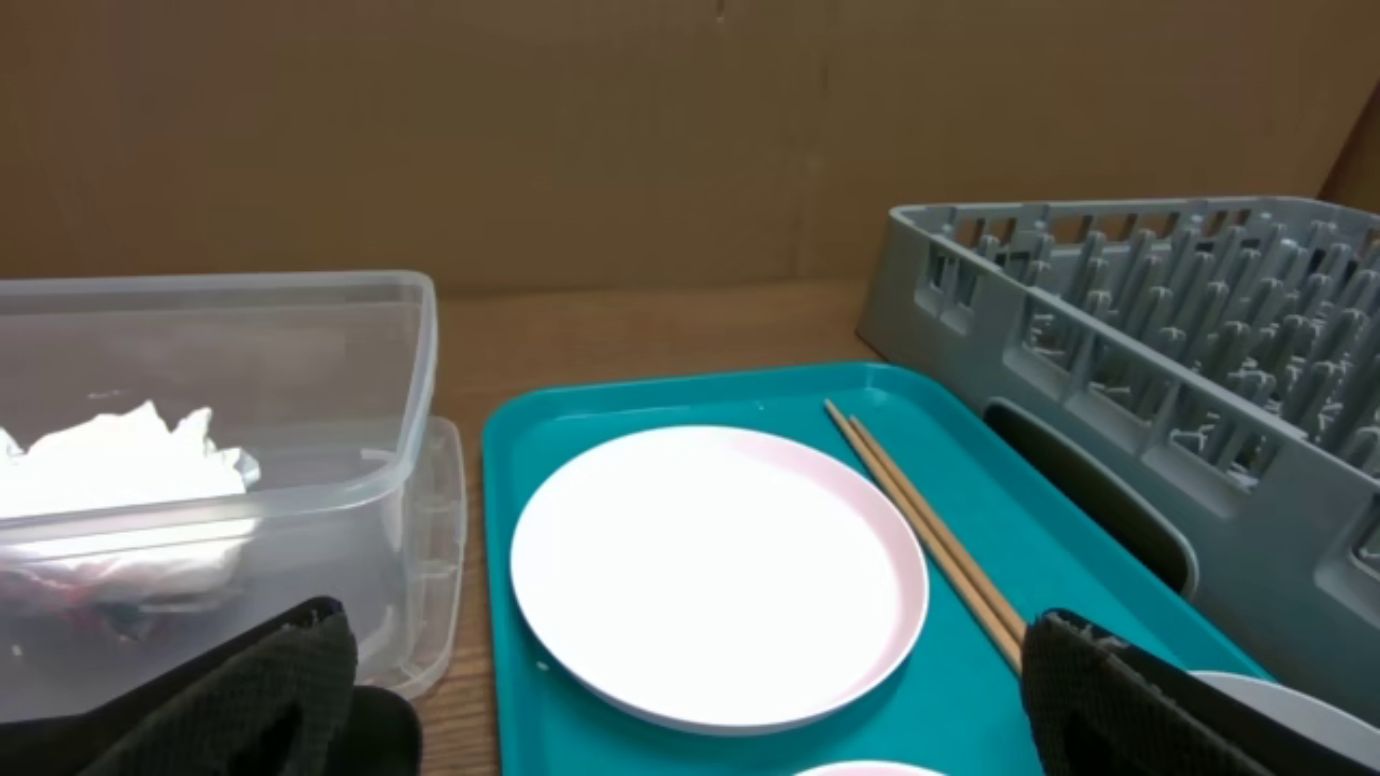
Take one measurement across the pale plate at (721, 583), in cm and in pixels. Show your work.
Physical size ≈ 18.1 cm
Opposite edges: (514, 580), (926, 580)
Size in the image = 926 − 514 = 412 px
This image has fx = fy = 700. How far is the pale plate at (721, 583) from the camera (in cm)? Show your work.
Depth = focal length × physical size ÷ size in the image = 700 × 18.1 ÷ 412 = 30.8 cm
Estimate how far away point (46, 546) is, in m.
0.196
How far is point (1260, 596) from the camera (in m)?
0.304
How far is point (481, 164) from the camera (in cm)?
54.5
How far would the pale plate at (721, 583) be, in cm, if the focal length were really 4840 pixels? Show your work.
Depth = focal length × physical size ÷ size in the image = 4840 × 18.1 ÷ 412 = 212.6 cm
